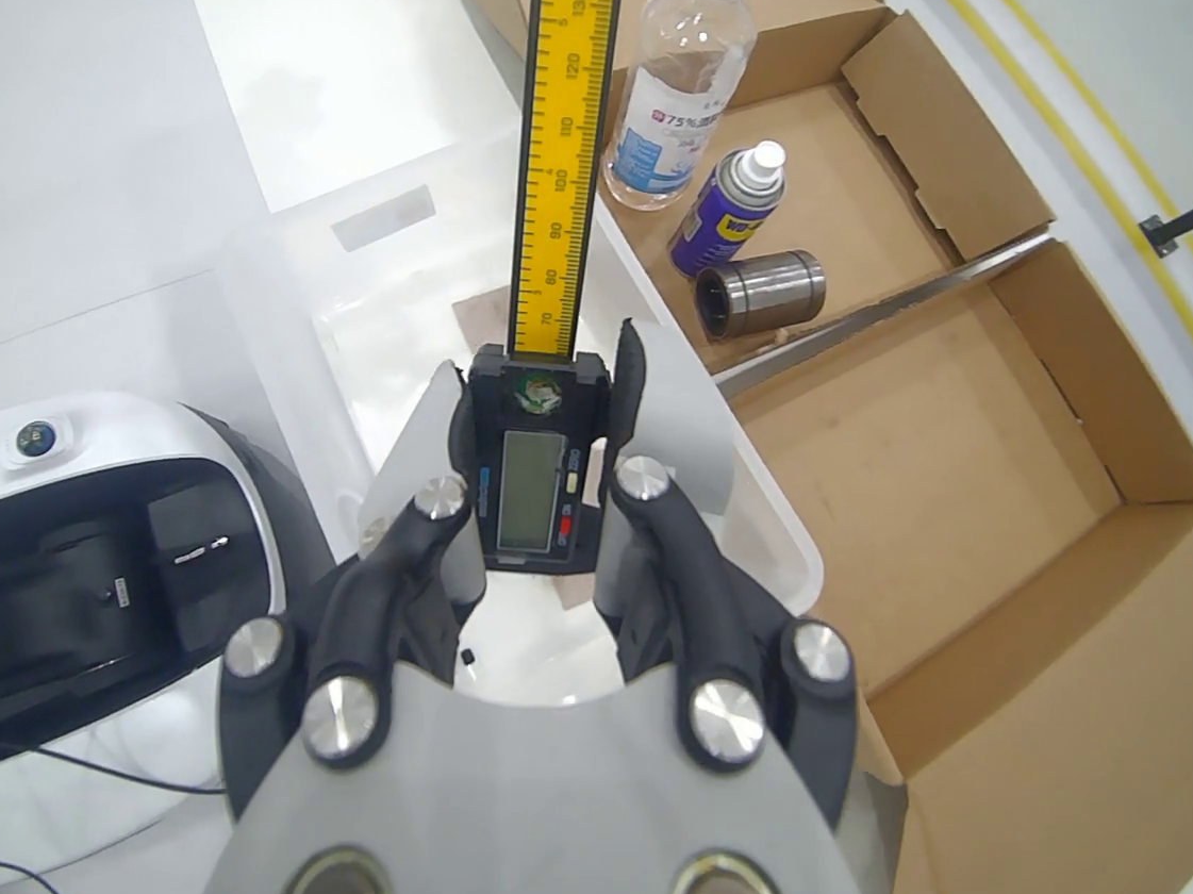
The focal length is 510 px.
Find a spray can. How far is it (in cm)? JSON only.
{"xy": [726, 210], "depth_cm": 30.2}
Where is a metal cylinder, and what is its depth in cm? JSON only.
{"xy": [764, 290], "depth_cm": 32.9}
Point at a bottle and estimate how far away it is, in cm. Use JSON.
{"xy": [683, 79], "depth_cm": 27.6}
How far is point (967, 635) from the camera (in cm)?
31.9
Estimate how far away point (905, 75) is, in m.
0.40
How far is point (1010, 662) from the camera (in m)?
0.28
